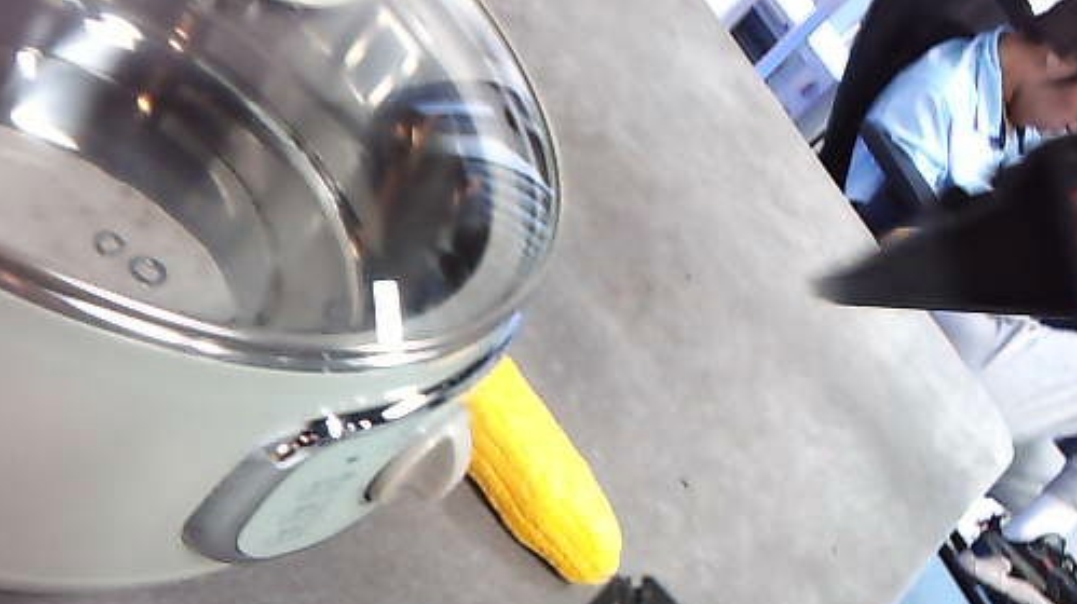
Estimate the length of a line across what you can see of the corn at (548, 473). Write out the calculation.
Actual span ≈ 4.5 cm
Edges: (497, 510), (578, 452)
Span in the image = √((578 - 497)² + (510 - 452)²) = 100 px
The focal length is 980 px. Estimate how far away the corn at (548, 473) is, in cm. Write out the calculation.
Distance from the camera = focal length × actual span / span in the image = 980 × 4.5 / 100 = 44.1 cm
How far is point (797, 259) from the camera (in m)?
0.802
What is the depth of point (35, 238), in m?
0.331
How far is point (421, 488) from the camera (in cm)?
30.1
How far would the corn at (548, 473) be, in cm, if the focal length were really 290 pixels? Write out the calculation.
Distance from the camera = focal length × actual span / span in the image = 290 × 4.5 / 100 = 13.1 cm
